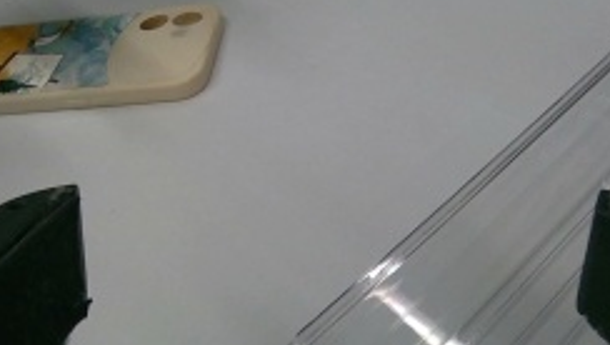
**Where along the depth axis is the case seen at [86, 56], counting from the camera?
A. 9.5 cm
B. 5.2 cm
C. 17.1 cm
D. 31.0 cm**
D

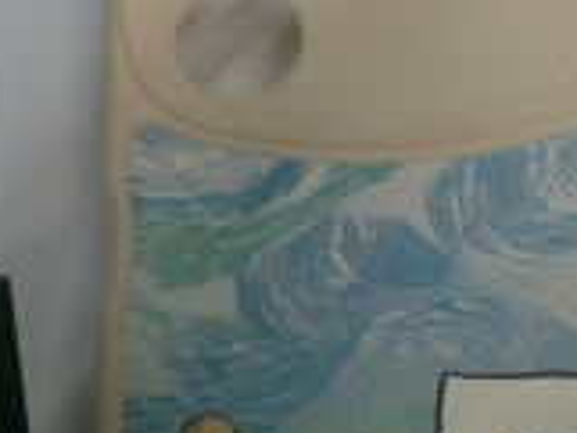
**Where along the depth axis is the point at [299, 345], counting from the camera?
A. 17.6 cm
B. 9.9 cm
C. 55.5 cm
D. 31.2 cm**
B

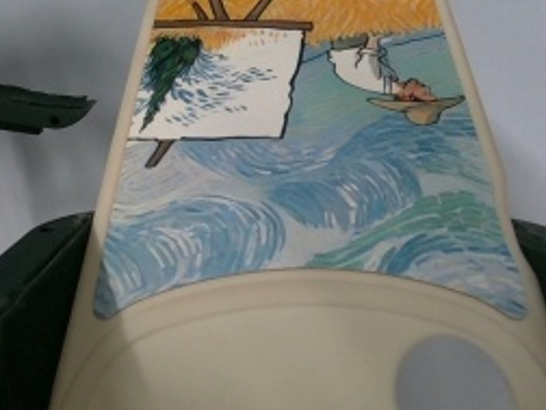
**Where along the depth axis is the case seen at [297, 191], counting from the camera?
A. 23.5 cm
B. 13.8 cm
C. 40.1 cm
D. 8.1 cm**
D

